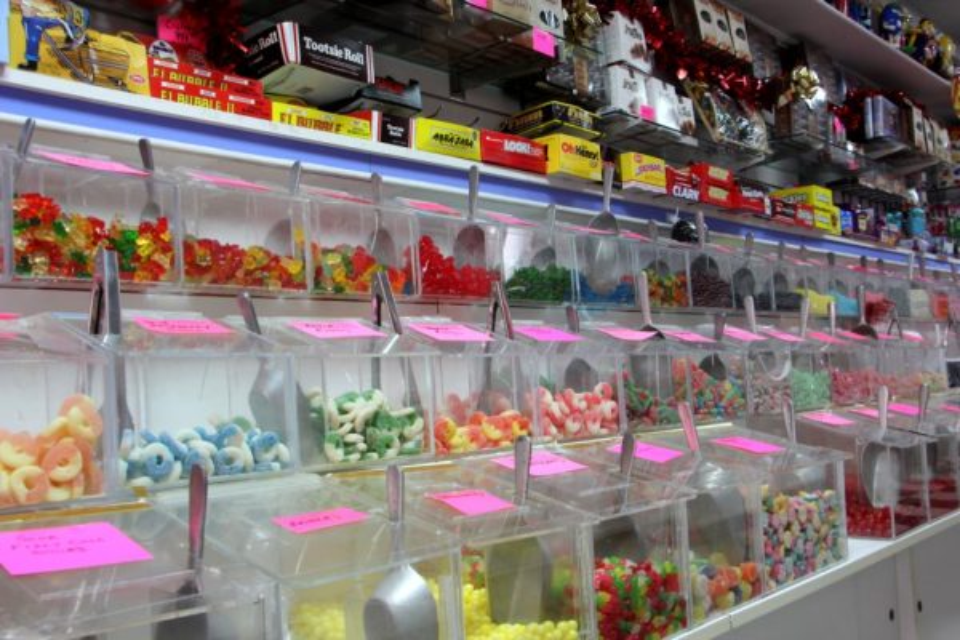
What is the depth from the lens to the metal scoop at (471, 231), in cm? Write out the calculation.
Edges: (471, 166), (471, 266)
Real size parallel to the image plane ≈ 23.0 cm
Apparent size = 266 - 166 = 100 px
Focal length ≈ 840 px
Depth = focal length · real size / apparent size = 840 · 23.0 / 100 = 193.2 cm
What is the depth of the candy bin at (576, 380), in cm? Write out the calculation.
Edges: (559, 325), (559, 440)
Real size parallel to the image plane ≈ 25.7 cm
Apparent size = 440 - 325 = 115 px
Depth = focal length · real size / apparent size = 840 · 25.7 / 115 = 187.7 cm
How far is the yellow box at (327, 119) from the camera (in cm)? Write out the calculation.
Edges: (271, 111), (372, 130)
Real size parallel to the image plane ≈ 21.9 cm
Apparent size = √((372 - 271)² + (130 - 111)²) = 103 px
Depth = focal length · real size / apparent size = 840 · 21.9 / 103 = 178.6 cm
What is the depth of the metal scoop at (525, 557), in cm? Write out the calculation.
Edges: (519, 437), (532, 621)
Real size parallel to the image plane ≈ 27.0 cm
Apparent size = √((532 - 519)² + (621 - 437)²) = 184 px
Depth = focal length · real size / apparent size = 840 · 27.0 / 184 = 123.3 cm
